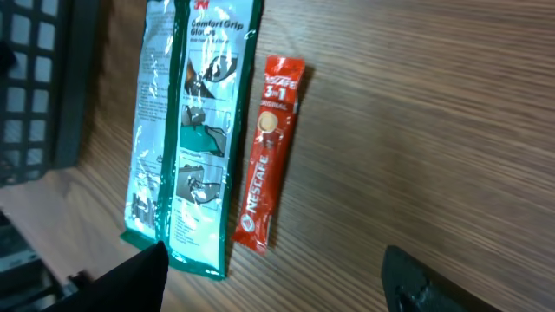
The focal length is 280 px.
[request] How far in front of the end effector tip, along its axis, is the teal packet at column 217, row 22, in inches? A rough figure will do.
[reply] 7in
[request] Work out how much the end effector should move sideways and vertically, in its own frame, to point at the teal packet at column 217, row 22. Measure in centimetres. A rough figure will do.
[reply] 5cm left; 7cm up
